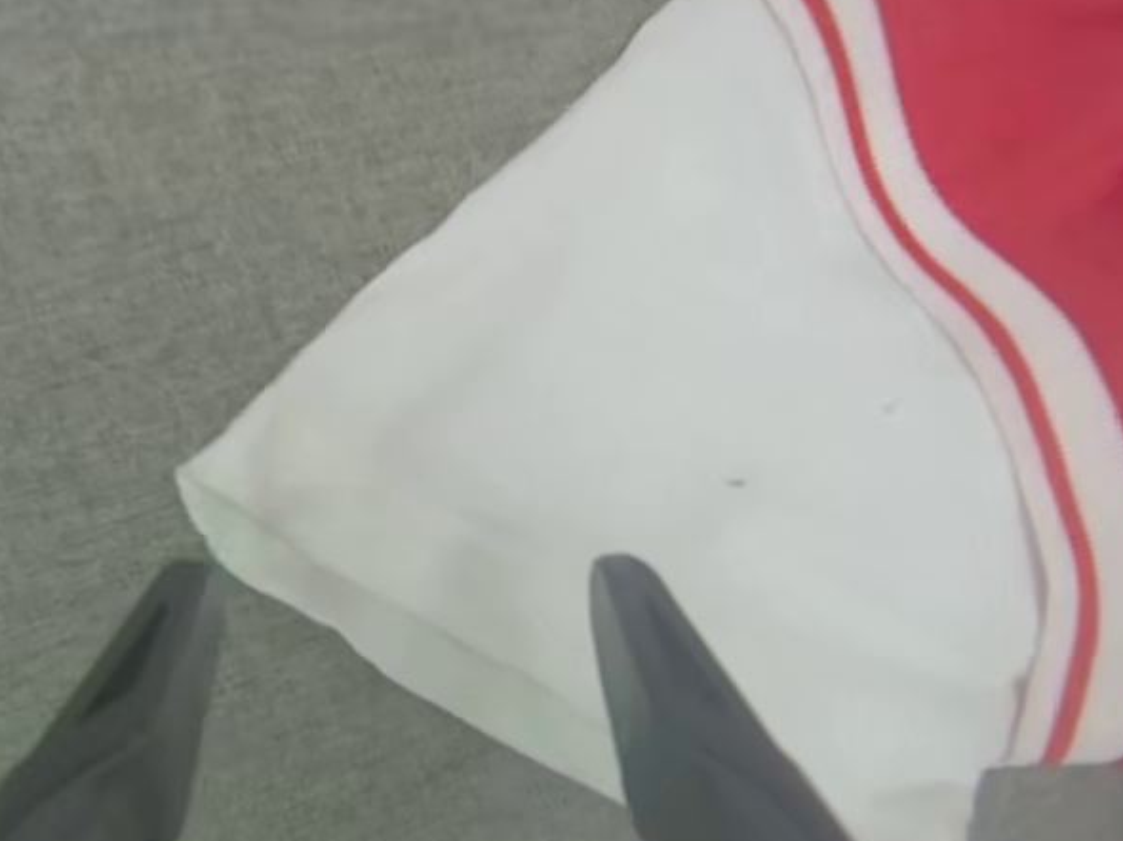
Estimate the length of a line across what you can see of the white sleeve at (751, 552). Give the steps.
True size ~ 12.8 cm
Endpoints: (442, 224), (974, 790)
Size in the image = sqrt((974 - 442)**2 + (790 - 224)**2) = 777 px
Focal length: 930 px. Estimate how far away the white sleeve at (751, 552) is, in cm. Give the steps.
Distance from the camera = focal length * true size / size in the image = 930 * 12.8 / 777 = 15.3 cm
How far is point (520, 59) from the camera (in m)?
0.147
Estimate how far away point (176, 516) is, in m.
0.130
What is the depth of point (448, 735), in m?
0.139
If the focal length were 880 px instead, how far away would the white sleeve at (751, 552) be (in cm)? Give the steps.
Distance from the camera = focal length * true size / size in the image = 880 * 12.8 / 777 = 14.5 cm
